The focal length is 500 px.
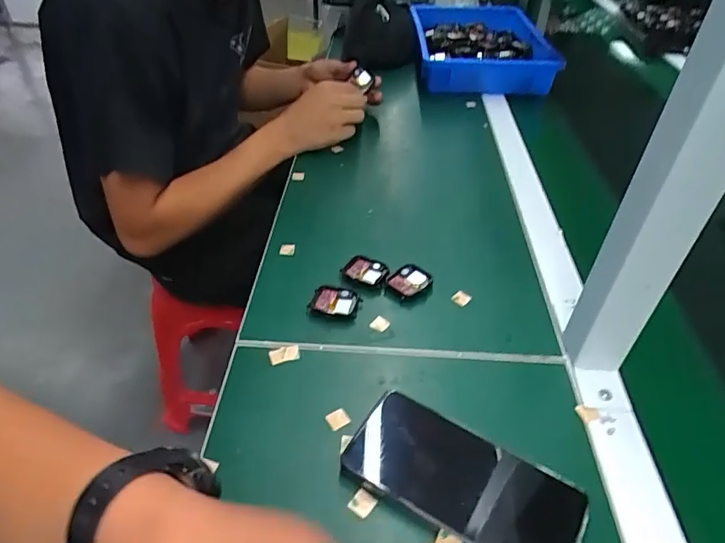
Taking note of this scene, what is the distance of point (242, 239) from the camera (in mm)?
710

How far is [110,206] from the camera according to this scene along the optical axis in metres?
0.654

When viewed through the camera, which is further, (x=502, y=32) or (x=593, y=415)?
(x=502, y=32)

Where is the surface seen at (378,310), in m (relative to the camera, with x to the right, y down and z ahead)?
(0.016, 0.038, 0.488)

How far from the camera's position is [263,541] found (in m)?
0.223

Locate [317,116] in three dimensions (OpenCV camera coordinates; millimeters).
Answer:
(-63, -219, 704)

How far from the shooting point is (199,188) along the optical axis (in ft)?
2.199

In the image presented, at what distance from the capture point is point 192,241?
743mm

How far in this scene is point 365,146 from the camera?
2.409 feet

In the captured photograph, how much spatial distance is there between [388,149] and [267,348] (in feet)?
1.291

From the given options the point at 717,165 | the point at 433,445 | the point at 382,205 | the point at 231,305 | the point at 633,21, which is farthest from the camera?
the point at 633,21

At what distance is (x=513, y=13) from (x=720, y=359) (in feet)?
2.449

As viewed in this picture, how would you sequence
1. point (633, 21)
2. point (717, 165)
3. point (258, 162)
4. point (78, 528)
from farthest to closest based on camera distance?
1. point (633, 21)
2. point (258, 162)
3. point (717, 165)
4. point (78, 528)

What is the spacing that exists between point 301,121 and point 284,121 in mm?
24

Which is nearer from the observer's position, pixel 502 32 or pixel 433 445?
pixel 433 445

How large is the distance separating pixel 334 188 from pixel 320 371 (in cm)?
30.5

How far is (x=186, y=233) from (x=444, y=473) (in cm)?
50.9

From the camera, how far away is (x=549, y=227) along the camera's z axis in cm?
65.8

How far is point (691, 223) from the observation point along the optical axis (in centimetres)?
33.3

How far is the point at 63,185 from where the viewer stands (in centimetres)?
249.3

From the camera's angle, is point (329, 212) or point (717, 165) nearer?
point (717, 165)

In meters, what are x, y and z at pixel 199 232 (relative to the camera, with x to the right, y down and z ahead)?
(-0.234, -0.056, 0.718)

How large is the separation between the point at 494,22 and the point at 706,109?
808 millimetres
